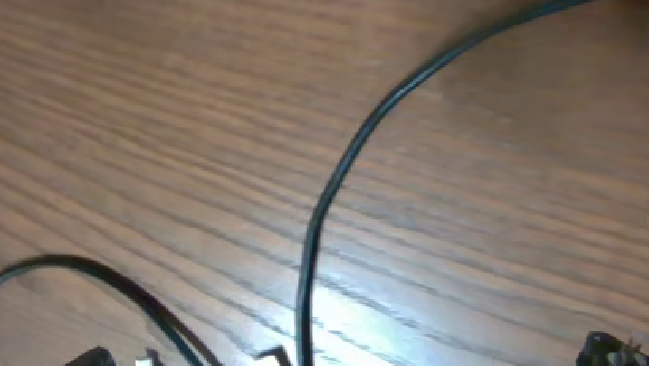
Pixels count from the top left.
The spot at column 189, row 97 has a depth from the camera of 0.22 m.
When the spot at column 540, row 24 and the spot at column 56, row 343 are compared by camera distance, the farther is the spot at column 56, row 343.
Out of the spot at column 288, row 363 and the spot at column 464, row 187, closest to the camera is the spot at column 464, row 187.
